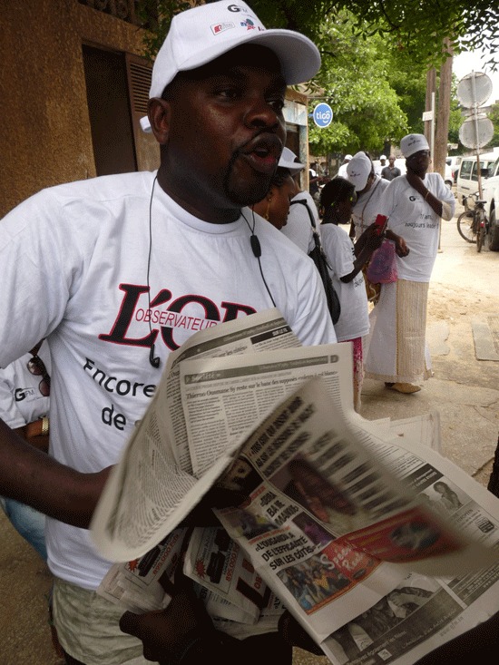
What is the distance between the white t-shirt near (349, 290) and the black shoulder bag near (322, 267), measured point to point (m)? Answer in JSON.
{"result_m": 0.36}

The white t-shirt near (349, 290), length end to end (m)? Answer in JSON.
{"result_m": 0.65}

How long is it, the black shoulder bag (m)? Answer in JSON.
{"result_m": 0.67}

